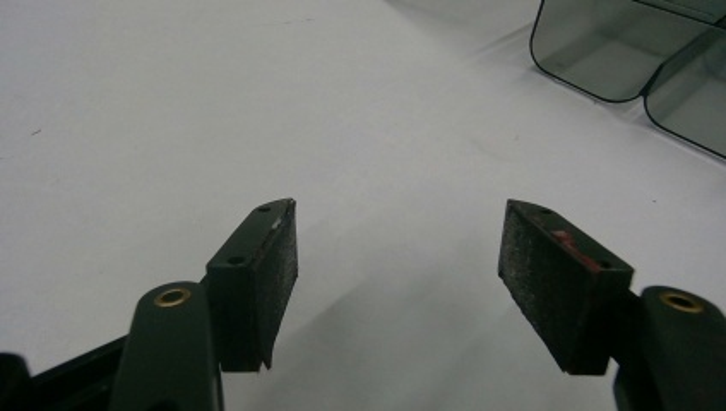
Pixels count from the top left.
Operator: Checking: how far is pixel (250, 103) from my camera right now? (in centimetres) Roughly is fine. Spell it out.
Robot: nineteen centimetres
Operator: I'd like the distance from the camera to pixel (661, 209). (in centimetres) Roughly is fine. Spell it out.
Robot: fourteen centimetres
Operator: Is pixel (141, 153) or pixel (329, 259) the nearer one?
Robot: pixel (329, 259)
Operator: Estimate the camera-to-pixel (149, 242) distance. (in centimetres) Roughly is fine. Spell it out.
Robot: fourteen centimetres
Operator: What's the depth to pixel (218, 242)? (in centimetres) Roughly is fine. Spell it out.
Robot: fourteen centimetres
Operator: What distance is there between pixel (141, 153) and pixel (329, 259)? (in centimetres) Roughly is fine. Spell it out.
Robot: ten centimetres
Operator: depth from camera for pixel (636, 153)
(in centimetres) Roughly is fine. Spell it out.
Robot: sixteen centimetres
